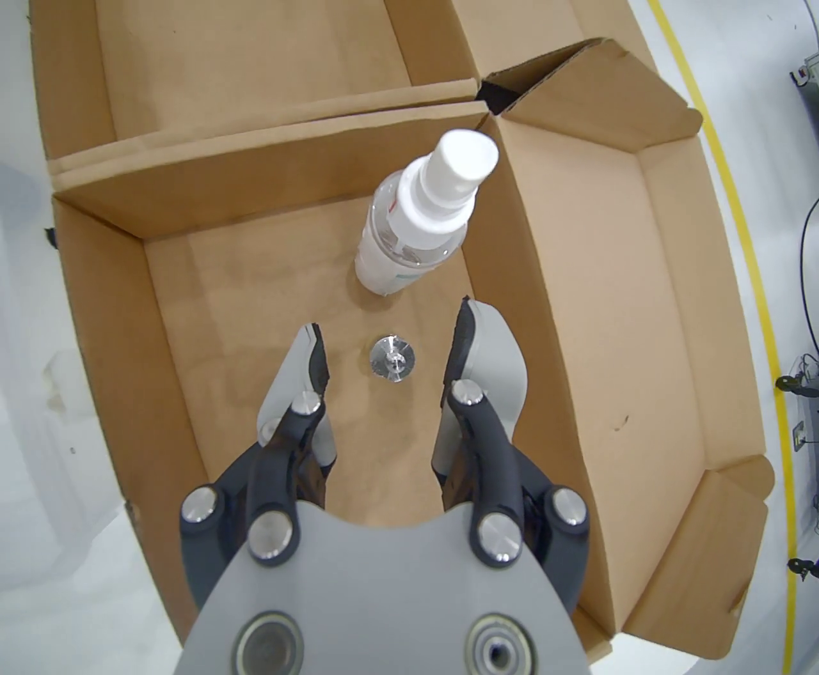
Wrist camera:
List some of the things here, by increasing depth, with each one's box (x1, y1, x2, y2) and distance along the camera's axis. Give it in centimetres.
white spray bottle: [355, 130, 498, 295], 9.8 cm
brown cardboard box: [32, 0, 773, 658], 14.8 cm

